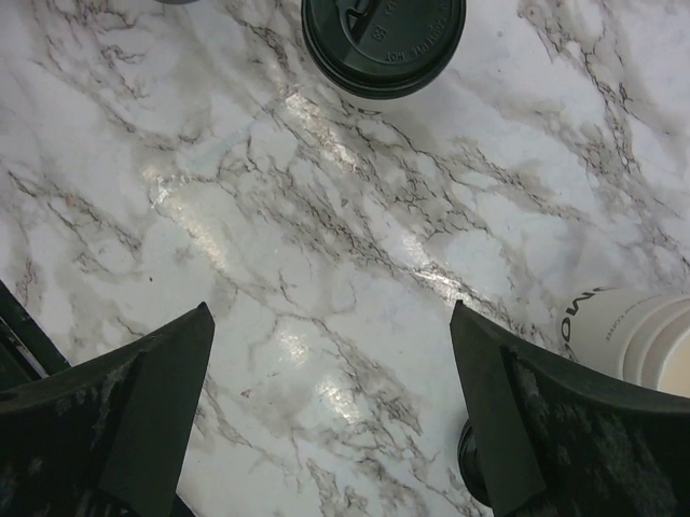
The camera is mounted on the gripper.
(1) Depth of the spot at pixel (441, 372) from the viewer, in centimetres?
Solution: I'd estimate 35.9 centimetres.
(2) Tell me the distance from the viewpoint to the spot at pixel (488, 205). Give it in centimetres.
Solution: 34.5 centimetres, roughly.
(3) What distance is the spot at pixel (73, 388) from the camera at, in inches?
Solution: Depth: 3.2 inches.
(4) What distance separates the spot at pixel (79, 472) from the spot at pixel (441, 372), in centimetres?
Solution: approx 31.6 centimetres
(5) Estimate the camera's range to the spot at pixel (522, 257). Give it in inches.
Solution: I'd estimate 13.7 inches.
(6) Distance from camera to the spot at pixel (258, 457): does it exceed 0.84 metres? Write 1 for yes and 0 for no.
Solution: 0
